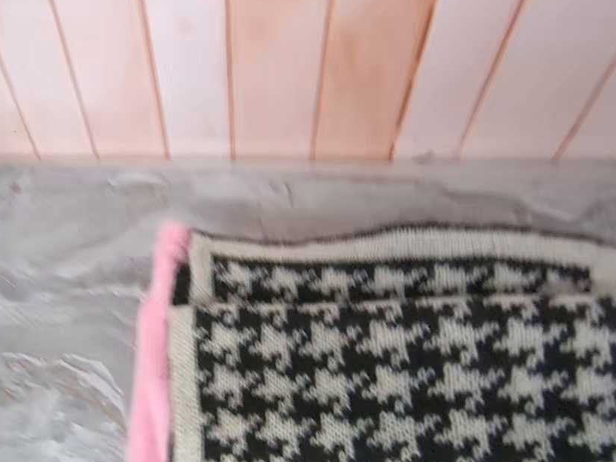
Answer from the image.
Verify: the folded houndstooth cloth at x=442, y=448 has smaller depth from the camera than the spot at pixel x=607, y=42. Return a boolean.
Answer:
true
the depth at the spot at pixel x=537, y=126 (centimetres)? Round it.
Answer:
That's 45 centimetres.
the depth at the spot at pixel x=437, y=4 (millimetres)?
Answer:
The camera is 381 millimetres from the spot at pixel x=437, y=4.
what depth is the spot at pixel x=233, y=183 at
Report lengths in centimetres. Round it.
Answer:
46 centimetres, roughly.
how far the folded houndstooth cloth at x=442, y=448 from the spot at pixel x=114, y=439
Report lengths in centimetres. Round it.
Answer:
Estimated: 20 centimetres.
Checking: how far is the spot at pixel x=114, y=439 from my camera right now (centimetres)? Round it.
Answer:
I'd estimate 32 centimetres.
